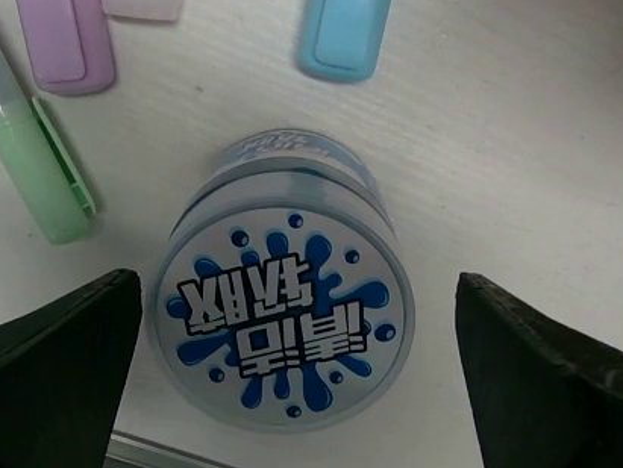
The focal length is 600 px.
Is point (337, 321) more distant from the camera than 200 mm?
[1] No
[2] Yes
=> 1
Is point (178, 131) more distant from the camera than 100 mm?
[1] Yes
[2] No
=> 1
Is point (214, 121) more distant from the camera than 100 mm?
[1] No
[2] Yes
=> 2
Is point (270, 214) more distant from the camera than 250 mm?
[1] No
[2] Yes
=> 1
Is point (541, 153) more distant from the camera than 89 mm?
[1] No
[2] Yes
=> 2
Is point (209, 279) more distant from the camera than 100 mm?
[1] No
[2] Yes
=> 2
